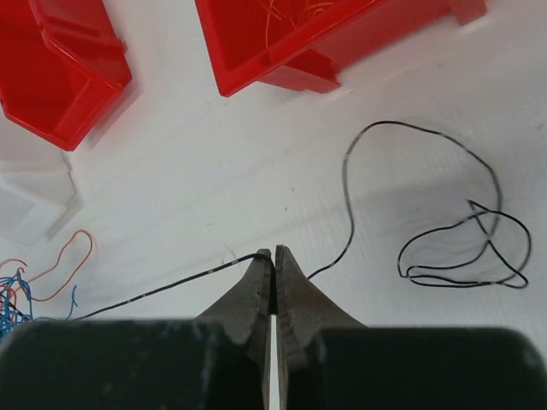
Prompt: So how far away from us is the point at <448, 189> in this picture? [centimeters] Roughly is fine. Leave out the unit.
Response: 22

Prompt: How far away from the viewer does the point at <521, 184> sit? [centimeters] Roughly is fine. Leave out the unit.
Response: 20

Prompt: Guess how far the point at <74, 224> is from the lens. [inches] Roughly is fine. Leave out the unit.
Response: 19

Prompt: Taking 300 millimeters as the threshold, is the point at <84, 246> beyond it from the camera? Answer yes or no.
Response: yes

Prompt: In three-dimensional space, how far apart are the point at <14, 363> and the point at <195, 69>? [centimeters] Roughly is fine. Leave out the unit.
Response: 33

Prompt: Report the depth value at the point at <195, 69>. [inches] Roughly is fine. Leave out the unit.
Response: 13

